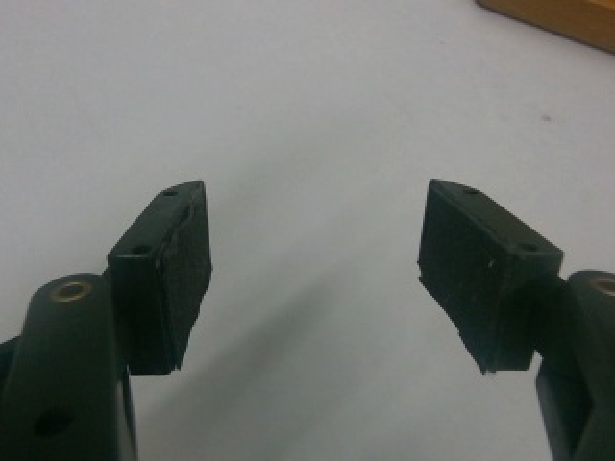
Q: Guess how far the point at (43, 233) is from the lens. A rough figure will do.
A: 15 centimetres.
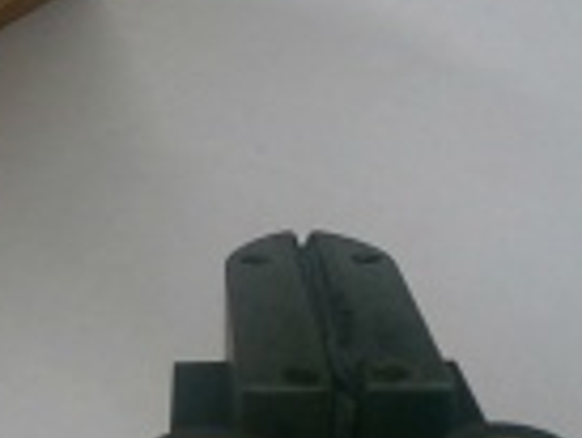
Q: Guess how far the point at (452, 389) is from the lens. A rough figure will do.
A: 8 centimetres.
